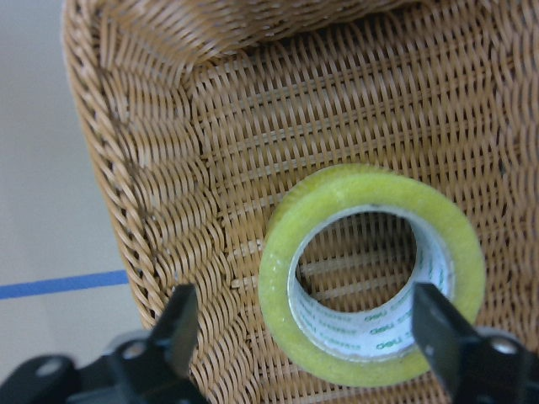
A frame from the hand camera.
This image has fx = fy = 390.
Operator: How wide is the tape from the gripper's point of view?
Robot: roughly 10.8 centimetres
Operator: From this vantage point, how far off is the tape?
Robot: roughly 20.7 centimetres
